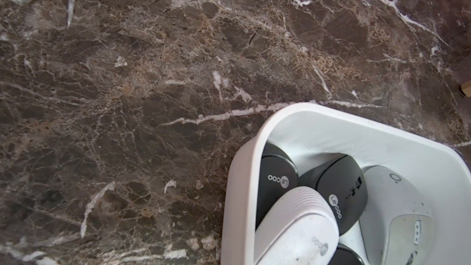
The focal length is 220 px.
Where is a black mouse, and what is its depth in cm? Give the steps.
Location: (336, 179)
Endpoints: (321, 164), (361, 215)
Span in pixels = √((361 - 321)² + (215 - 164)²) = 65 px
True span ≈ 5.8 cm
Distance = focal length · true span / span in pixels = 220 · 5.8 / 65 = 19.6 cm
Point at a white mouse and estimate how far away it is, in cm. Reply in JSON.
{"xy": [397, 222], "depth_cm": 20.9}
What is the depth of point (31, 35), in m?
0.159
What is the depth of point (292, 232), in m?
0.143
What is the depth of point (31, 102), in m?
0.154
